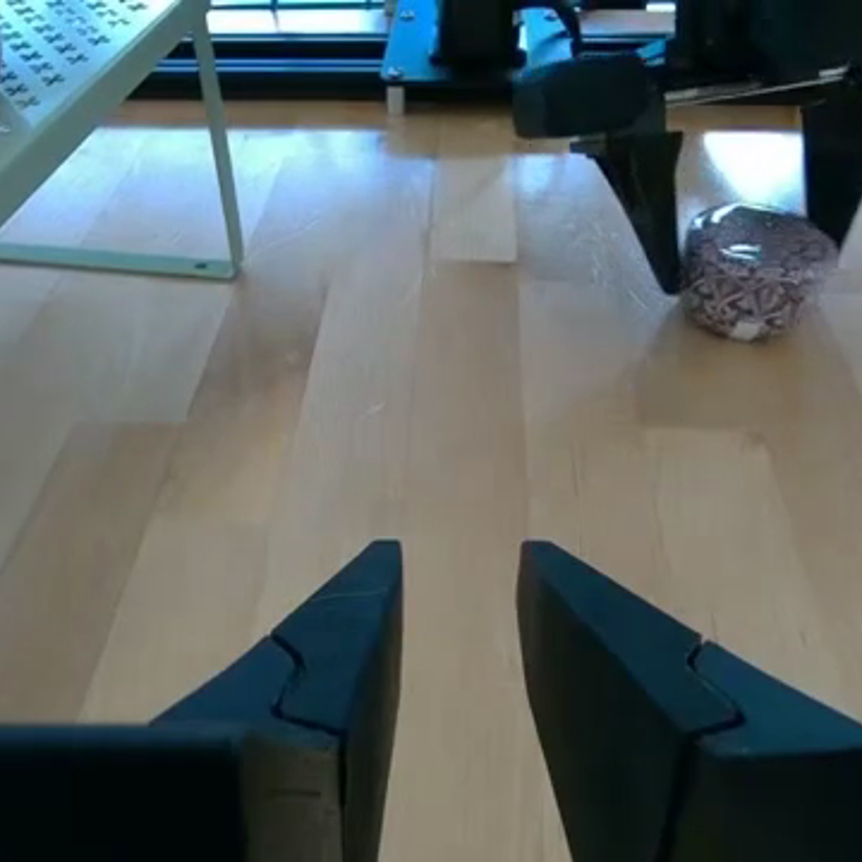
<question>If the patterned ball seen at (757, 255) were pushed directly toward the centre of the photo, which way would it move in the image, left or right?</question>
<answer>left</answer>
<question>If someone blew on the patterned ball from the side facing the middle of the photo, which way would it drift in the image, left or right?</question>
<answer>right</answer>
